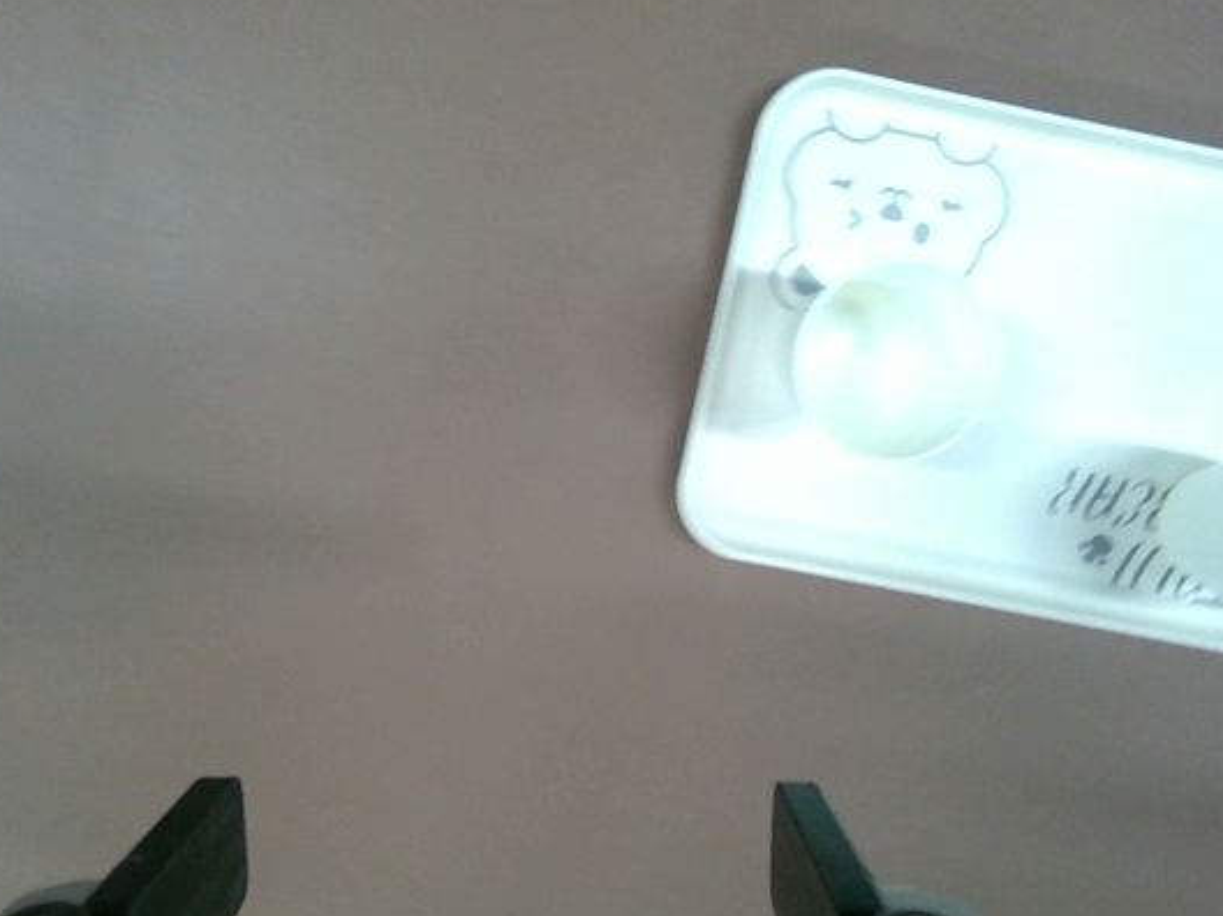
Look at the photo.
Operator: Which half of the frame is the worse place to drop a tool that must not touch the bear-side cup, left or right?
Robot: Right
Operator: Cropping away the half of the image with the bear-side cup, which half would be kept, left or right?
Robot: Left
